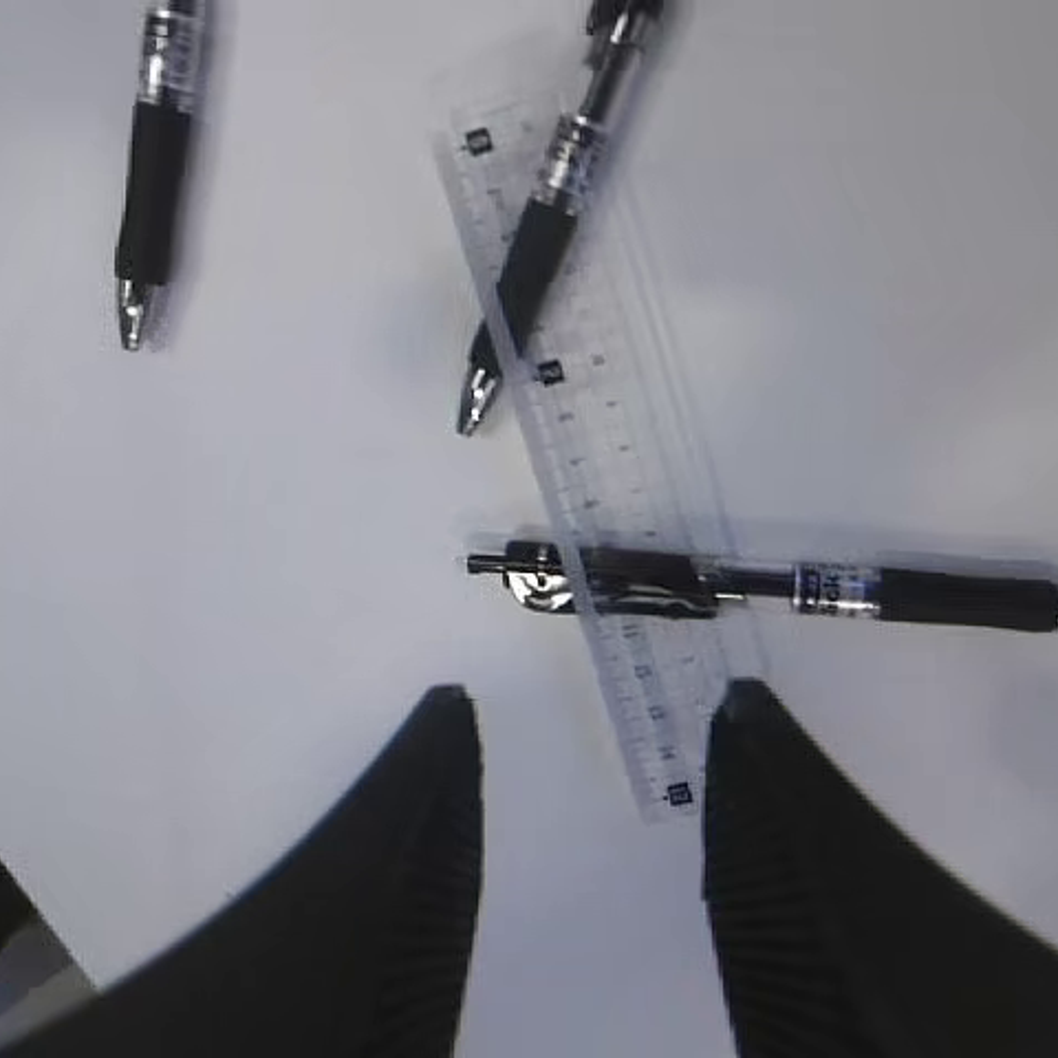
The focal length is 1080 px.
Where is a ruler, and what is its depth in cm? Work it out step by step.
Position in the image: (600, 406)
Edge pixels: (535, 471), (690, 426)
Size in pixels = sqrt((690 - 535)^2 + (471 - 426)^2) = 161 px
Actual size: about 3.7 cm
Distance from the camera = focal length * actual size / size in pixels = 1080 * 3.7 / 161 = 24.8 cm
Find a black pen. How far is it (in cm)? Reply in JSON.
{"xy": [629, 583], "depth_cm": 24.3}
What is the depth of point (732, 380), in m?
0.24
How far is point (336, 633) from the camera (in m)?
0.26
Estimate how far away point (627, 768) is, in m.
0.25
